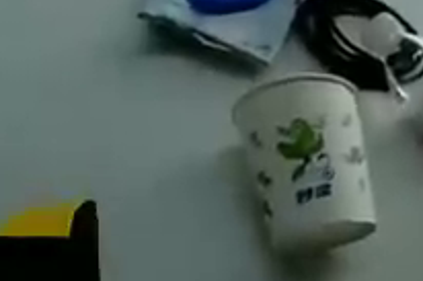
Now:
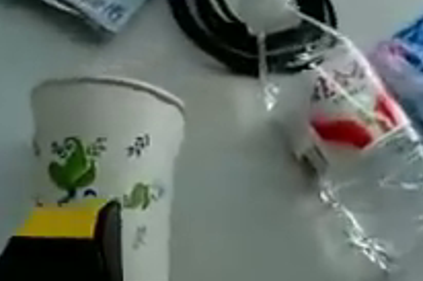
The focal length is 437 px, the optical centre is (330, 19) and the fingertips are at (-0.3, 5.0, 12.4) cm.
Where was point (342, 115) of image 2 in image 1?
out of view
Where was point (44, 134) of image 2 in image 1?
[264, 125]
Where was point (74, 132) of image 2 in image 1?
[298, 115]
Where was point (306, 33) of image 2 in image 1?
[411, 52]
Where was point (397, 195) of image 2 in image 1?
out of view
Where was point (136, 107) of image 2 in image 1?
[338, 94]
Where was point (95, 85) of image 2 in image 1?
[304, 81]
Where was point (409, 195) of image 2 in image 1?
out of view
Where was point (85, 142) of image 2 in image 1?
[309, 121]
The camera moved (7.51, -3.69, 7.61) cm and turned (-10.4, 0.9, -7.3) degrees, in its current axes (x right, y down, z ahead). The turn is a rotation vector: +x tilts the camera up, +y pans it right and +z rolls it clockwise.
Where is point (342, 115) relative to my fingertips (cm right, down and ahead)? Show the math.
Same point in image 1: out of view, so can't triangulate
Depth: about 20.4 cm
Right of the camera = (x - centre x) * depth / focal length = (342 - 330) * 20.4 / 437 = 0.6 cm
Down from the camera = (y - centre y) * depth / focal length = (115 - 19) * 20.4 / 437 = 4.5 cm
From the fingertips = (right, down, depth) - fingertips = (0.6, 4.5, 20.4) - (-0.3, 5.0, 12.4) = (0.9, -0.5, 8.0) cm
Would the fingertips close on that exact spot? no
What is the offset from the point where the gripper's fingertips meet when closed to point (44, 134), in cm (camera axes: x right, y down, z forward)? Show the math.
Same point in image 1: (264, 125)
Lens distortion: too large to triangulate
Depth: about 14.4 cm
Right of the camera: about -11.6 cm
Down from the camera: about 4.6 cm
From the fingertips = (right, down, depth) - fingertips = (-11.6, 4.6, 14.4) - (-0.3, 5.0, 12.4) = (-11.3, -0.4, 2.0) cm
Would the fingertips close on that exact spot? no
